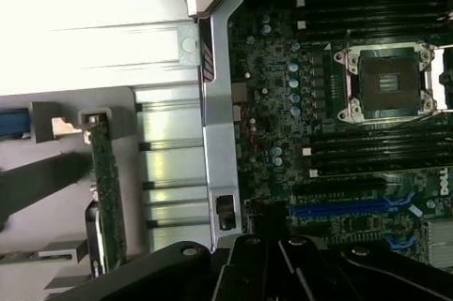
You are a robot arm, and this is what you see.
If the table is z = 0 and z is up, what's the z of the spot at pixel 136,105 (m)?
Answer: 0.000
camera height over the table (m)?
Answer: 0.370
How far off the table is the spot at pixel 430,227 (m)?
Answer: 0.020
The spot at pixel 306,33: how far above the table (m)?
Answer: 0.022
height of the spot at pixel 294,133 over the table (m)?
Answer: 0.017
